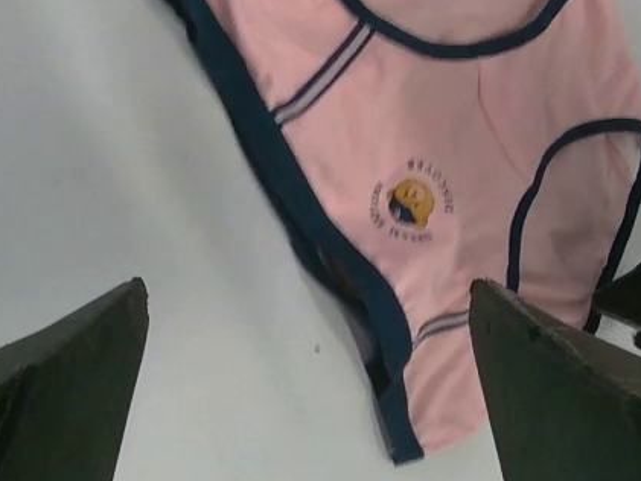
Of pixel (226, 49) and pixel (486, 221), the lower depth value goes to pixel (226, 49).
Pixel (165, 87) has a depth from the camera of 9.1 inches.
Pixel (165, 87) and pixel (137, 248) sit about 2.5 inches from each other.
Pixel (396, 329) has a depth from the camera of 10.6 inches.
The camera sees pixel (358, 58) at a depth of 10.4 inches.
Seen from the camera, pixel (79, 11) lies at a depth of 8.4 inches.
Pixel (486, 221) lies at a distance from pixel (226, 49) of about 6.2 inches.
